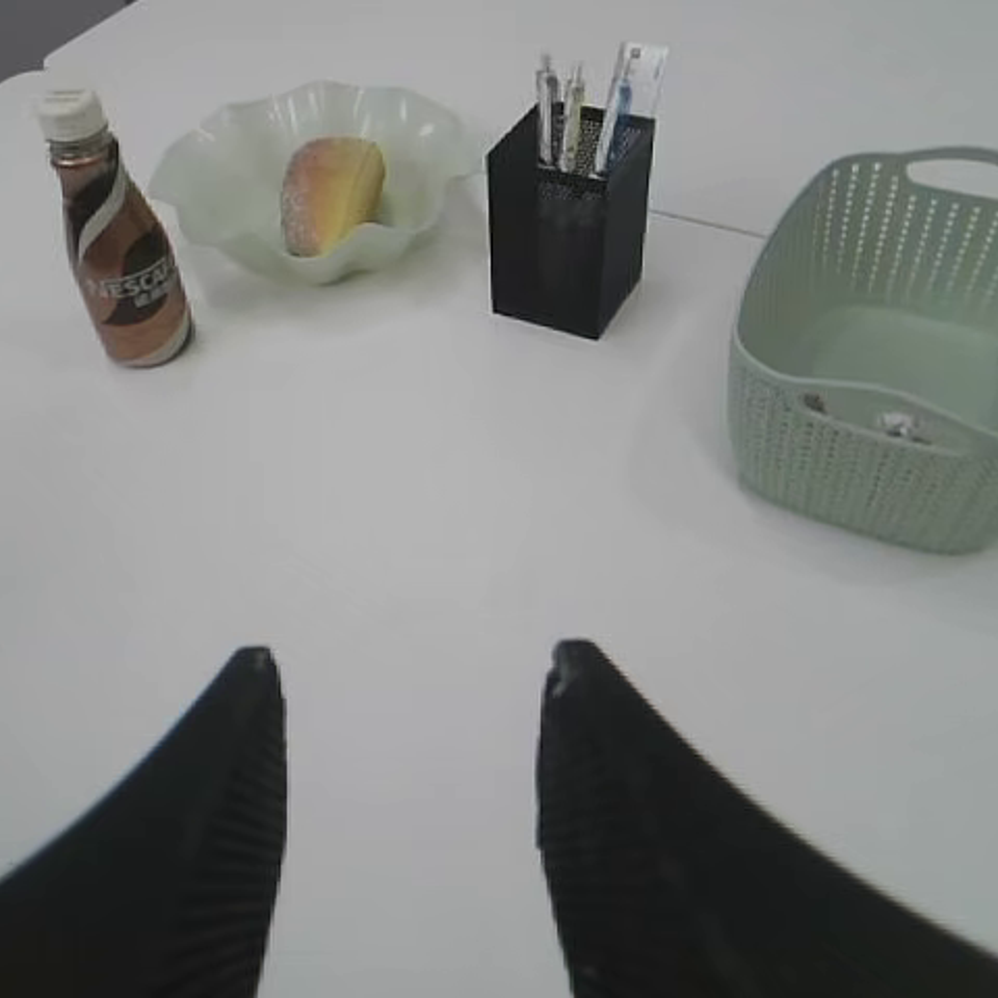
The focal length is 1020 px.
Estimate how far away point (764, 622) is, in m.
0.462
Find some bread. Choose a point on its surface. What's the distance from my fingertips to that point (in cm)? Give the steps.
Where the fingertips would meet: at (405, 672), depth: about 12.1 cm
Bread: at (335, 175), depth: about 66.0 cm
Forward = object depth - fingertip depth = 66.0 - 12.1 = 53.9 cm
Right of the fingertips: about -5.0 cm
Down from the fingertips: about -20.8 cm
Straight-line distance = sqrt(forward^2 + right^2 + down^2) = sqrt(53.9^2 + (-5.0)^2 + (-20.8)^2) = 58.0 cm
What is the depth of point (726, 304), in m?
0.623
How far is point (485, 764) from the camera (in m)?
0.427
